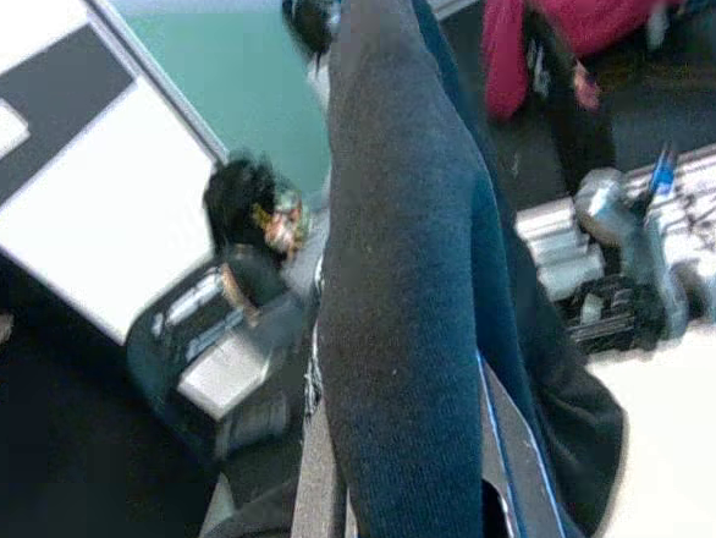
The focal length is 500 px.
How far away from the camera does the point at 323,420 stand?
0.079 metres

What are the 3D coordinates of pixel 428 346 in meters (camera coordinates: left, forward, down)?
(-0.010, 0.073, 0.011)

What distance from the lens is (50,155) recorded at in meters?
1.149

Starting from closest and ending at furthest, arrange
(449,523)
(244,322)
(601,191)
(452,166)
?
(449,523) → (452,166) → (601,191) → (244,322)

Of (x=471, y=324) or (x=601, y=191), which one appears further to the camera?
(x=601, y=191)

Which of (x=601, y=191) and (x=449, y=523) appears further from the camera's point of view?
(x=601, y=191)

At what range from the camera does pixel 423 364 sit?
0.233 ft

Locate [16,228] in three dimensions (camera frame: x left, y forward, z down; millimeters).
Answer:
(710, 1044, -85)

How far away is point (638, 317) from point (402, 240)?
37.1 centimetres

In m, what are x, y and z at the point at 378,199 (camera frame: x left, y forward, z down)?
(-0.004, 0.094, -0.013)

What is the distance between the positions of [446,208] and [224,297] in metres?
0.997

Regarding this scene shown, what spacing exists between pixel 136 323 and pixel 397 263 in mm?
1170

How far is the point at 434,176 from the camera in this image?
0.094 meters

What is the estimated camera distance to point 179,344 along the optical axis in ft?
3.372

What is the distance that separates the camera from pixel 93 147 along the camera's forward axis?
1.247 meters

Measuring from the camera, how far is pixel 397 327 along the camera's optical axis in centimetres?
7.5

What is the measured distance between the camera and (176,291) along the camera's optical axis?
1.084 m

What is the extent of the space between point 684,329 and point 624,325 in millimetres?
43

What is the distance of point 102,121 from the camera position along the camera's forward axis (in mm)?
1291

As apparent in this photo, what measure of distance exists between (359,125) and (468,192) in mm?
30

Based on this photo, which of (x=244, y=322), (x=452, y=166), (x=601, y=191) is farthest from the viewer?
(x=244, y=322)

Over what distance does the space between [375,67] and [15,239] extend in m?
1.162

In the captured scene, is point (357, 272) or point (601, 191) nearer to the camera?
point (357, 272)
